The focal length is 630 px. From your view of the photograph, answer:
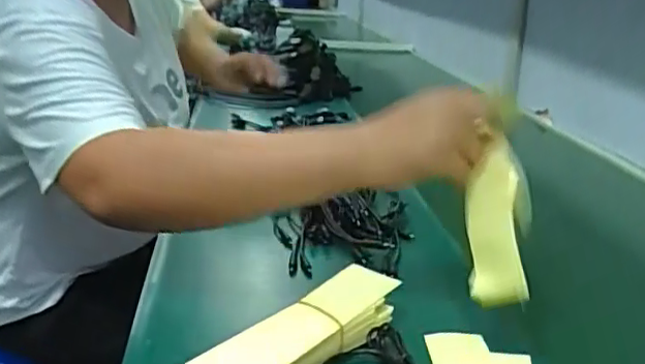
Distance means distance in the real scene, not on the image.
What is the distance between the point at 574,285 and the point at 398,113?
276 millimetres

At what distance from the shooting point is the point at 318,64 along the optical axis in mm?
1429

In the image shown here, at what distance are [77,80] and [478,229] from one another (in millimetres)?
398

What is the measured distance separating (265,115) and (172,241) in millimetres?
790

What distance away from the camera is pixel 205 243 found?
599mm

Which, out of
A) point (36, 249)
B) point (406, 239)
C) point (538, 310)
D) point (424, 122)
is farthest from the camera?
point (36, 249)

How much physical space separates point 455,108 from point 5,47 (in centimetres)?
47.8

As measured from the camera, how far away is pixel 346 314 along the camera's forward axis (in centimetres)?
52.1

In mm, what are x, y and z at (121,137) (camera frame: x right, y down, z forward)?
(-176, -39, 552)

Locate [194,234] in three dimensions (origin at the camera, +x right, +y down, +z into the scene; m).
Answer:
(-0.121, 0.049, 0.595)

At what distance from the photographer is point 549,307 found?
64.5 cm

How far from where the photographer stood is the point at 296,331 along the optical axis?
1.663ft

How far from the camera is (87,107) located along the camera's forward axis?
599 millimetres

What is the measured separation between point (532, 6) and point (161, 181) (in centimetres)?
123.6

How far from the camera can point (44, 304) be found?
90.5 cm

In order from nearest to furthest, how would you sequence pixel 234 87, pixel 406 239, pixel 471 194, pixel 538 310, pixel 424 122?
1. pixel 471 194
2. pixel 424 122
3. pixel 538 310
4. pixel 406 239
5. pixel 234 87

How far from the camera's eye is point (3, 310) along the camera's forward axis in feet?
2.916

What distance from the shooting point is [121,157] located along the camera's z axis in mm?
579

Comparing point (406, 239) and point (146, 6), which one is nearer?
point (406, 239)

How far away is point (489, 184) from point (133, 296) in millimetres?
584

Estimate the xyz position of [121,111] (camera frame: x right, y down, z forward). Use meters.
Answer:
(-0.189, -0.067, 0.592)

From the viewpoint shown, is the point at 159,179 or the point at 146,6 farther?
the point at 146,6

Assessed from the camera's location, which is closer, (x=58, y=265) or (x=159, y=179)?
(x=159, y=179)
